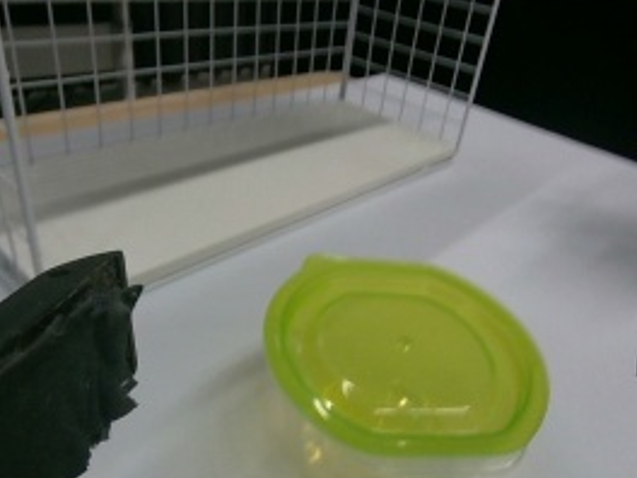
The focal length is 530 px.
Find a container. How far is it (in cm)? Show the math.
Pixel: (406, 363)
Opposite edges: (281, 386), (548, 386)
Apparent span = 548 - 281 = 267 px
Real span ≈ 9.6 cm
Distance = focal length * real span / apparent span = 530 * 9.6 / 267 = 19.1 cm
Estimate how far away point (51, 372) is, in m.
0.07
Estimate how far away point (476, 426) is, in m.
0.17
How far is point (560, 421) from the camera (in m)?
0.26
